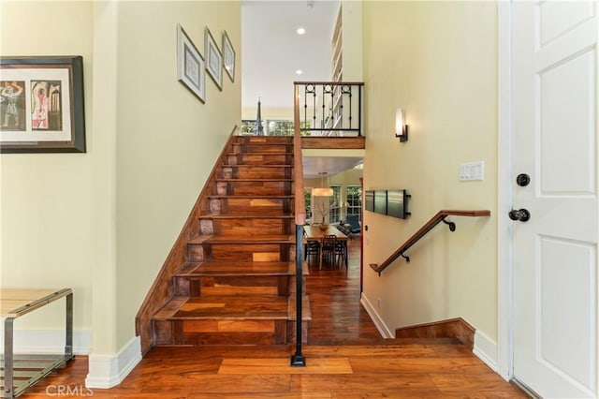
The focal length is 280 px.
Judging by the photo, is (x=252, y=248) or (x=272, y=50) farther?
(x=272, y=50)

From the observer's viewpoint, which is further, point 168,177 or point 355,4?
point 355,4

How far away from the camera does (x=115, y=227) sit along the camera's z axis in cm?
148

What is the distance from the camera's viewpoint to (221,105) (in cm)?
380

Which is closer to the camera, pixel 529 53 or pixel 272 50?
pixel 529 53

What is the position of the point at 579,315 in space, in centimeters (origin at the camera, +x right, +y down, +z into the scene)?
(117, 48, 119)

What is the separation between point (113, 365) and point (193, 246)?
3.70 feet

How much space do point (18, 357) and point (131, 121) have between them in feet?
4.79

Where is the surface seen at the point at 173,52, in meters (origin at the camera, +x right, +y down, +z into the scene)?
(-0.98, -1.14, 2.21)

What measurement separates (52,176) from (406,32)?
295 cm

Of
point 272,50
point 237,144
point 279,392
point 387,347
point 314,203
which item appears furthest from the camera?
point 314,203

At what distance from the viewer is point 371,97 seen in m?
3.88

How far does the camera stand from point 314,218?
11344 millimetres

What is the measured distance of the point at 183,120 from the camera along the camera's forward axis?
2.50m

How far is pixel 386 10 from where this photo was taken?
3244mm

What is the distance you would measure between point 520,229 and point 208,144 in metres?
2.91

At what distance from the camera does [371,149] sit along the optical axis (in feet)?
12.7

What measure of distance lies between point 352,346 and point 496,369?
767 mm

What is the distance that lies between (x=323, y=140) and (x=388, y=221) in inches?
62.2

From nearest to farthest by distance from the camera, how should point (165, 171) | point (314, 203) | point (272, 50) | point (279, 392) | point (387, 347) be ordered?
point (279, 392) < point (387, 347) < point (165, 171) < point (272, 50) < point (314, 203)

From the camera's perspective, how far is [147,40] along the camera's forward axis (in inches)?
70.7

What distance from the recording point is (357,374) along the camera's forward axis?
1479 millimetres

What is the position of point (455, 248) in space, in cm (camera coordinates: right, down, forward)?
(104, 33, 191)
